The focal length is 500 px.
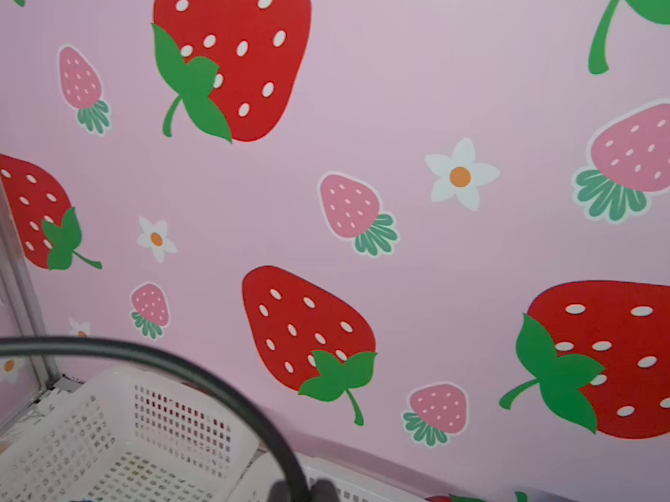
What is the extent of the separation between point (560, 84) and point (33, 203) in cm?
67.6

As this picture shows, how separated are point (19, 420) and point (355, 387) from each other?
1.746ft

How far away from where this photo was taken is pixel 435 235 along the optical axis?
492 millimetres

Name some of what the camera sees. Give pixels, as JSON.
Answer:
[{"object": "black cable", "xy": [64, 346]}]

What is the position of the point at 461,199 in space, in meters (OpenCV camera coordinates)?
(0.115, -0.046, 0.467)

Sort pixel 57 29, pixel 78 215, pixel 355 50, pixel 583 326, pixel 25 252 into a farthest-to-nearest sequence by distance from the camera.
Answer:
pixel 25 252
pixel 78 215
pixel 57 29
pixel 583 326
pixel 355 50

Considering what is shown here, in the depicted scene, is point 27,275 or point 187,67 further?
point 27,275

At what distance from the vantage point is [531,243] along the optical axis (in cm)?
46.2

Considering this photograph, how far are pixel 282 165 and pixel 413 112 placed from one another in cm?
14.8

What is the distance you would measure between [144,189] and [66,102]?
0.448ft

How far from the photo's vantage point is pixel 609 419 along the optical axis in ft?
1.667

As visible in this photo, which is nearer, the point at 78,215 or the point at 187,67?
the point at 187,67

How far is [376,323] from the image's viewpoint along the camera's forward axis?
564mm

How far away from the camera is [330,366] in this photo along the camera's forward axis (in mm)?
617

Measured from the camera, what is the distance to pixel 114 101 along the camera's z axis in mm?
558

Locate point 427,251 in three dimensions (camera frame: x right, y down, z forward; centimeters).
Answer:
(9.0, -0.1, 50.3)

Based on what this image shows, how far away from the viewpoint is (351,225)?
1.710ft

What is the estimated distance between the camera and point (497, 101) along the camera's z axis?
1.370 feet
